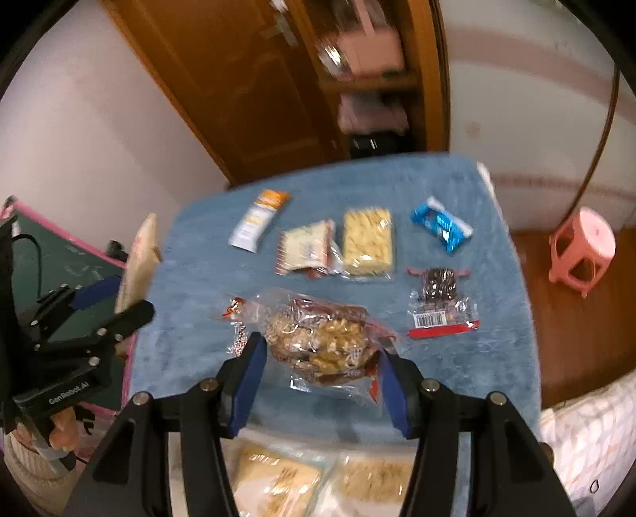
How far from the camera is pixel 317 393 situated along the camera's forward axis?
255 mm

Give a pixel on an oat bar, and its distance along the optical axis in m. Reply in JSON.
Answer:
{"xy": [258, 221], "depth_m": 0.388}

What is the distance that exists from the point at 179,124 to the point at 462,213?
154.4 cm

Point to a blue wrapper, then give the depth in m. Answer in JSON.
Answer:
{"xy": [441, 225], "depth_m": 0.284}

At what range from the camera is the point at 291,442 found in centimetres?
23.3

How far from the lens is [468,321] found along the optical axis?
23.8 centimetres

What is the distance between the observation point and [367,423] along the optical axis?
223mm

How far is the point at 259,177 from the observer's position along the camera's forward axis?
5.294 ft

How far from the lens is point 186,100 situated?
1007 millimetres

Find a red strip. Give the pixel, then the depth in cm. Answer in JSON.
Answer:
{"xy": [444, 330], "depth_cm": 24.3}

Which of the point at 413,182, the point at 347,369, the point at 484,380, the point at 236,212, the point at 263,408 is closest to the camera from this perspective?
the point at 347,369

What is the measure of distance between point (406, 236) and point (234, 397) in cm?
29.8

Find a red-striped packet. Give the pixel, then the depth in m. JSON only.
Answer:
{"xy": [306, 249], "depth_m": 0.327}

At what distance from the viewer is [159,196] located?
3.400 ft

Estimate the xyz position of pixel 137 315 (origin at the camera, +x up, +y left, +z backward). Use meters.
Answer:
(-0.029, 0.125, -0.132)

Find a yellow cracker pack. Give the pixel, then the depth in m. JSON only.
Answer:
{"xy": [368, 243], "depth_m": 0.294}

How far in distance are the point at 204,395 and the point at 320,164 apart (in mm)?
1604

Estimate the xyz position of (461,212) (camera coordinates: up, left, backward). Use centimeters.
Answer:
(8.9, -20.8, -30.2)

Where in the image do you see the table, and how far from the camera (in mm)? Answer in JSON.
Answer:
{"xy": [191, 286], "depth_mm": 397}

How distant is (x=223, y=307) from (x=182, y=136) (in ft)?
4.44

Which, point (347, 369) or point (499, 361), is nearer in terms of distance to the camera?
point (347, 369)

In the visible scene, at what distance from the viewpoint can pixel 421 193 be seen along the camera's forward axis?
0.34 metres

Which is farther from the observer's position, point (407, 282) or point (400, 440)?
point (407, 282)
